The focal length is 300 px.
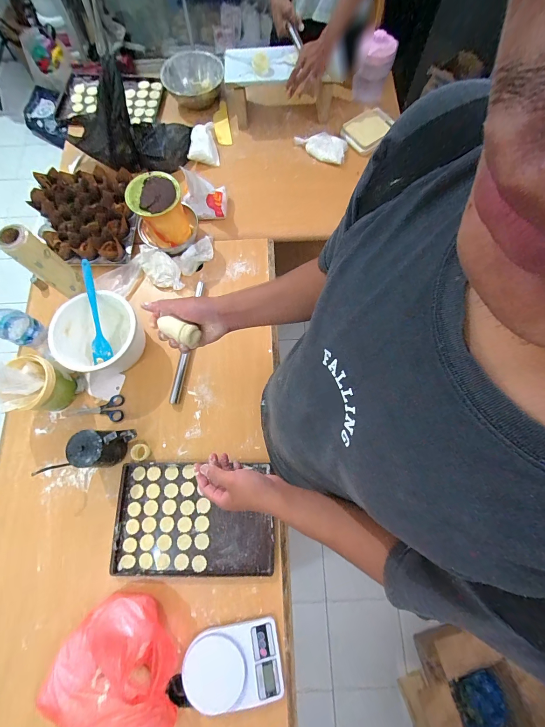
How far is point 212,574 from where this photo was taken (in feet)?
2.242

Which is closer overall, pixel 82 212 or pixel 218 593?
pixel 218 593

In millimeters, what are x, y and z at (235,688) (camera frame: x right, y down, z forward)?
(-75, 654, 609)

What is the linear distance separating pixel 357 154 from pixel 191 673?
151.6 centimetres

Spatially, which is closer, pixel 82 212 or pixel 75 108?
pixel 82 212

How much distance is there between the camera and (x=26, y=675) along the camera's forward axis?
63.5 cm

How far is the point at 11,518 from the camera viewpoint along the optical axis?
73.5cm

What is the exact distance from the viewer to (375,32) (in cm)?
101.9

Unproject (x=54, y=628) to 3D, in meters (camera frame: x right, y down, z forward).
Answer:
(-0.483, 0.587, 0.670)

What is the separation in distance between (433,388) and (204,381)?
682mm

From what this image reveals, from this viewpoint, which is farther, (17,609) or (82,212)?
(82,212)

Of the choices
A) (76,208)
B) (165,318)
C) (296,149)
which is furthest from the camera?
(296,149)

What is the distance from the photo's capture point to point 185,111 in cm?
112.5

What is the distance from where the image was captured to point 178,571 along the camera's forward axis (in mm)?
691

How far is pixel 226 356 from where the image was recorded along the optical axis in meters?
0.828

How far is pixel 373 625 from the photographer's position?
4.291 feet

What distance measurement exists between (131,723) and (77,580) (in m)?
0.288

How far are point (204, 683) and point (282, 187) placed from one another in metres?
1.338

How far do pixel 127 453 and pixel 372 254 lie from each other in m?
0.744

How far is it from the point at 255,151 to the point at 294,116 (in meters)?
0.261

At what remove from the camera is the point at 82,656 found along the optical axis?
62.3 cm

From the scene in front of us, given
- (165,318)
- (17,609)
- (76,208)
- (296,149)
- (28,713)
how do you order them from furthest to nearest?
1. (296,149)
2. (76,208)
3. (17,609)
4. (28,713)
5. (165,318)

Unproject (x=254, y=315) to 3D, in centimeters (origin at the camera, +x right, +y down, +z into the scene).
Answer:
(-3.1, -8.1, 50.8)
